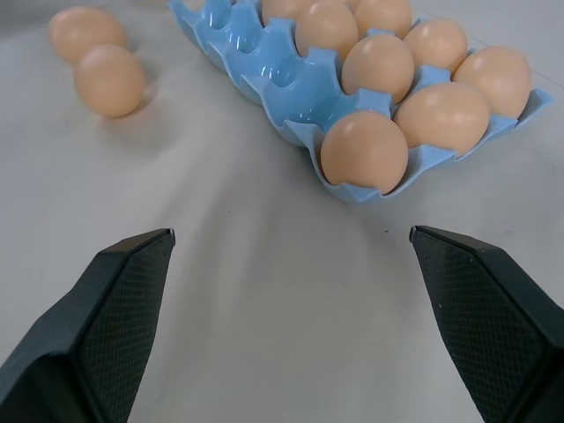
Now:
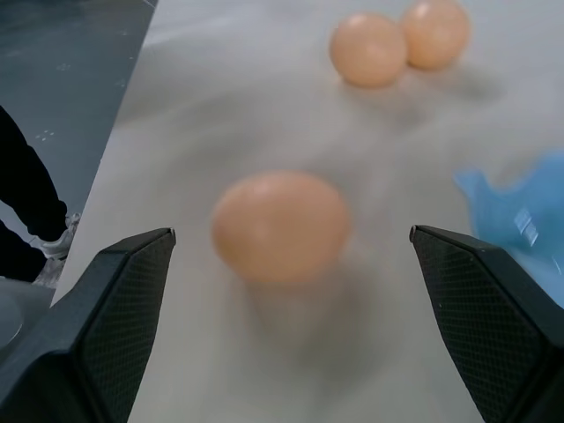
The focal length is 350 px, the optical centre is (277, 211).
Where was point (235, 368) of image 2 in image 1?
[80, 117]
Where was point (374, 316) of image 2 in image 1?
[147, 89]
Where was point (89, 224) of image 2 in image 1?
out of view
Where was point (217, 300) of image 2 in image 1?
[66, 100]
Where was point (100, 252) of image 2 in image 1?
on the gripper
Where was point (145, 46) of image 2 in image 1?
out of view
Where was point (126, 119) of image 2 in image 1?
out of view
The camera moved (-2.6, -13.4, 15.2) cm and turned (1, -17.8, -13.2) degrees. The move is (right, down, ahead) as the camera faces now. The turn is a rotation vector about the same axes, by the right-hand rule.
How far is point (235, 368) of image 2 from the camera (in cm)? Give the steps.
Same point in image 1: (80, 117)
Lens distortion: small
Without the rotation = (80, 117) rotated by (-1, 17.8, 13.2) degrees = (227, 106)
Parallax in y = 106 - 368 = -262 px
Pixels from centre = 106 - 211 = -105 px
Depth = (focal length · move down - pixels from centre · move ahead) / parallax = (350 · (-13.4) - (-105) · 15.2) / (-262) = (-4690 - (-1596)) / (-262) = -3094 / (-262) = 11.8 cm
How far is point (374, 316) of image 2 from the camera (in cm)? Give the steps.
Same point in image 1: (147, 89)
Lens distortion: small
Without the rotation = (147, 89) rotated by (-1, 17.8, 13.2) degrees = (289, 89)
Parallax in y = 89 - 316 = -227 px
Pixels from centre = 89 - 211 = -122 px
Depth = (focal length · move down - pixels from centre · move ahead) / parallax = (350 · (-13.4) - (-122) · 15.2) / (-227) = (-4690 - (-1854.4)) / (-227) = -2835.6 / (-227) = 12.5 cm
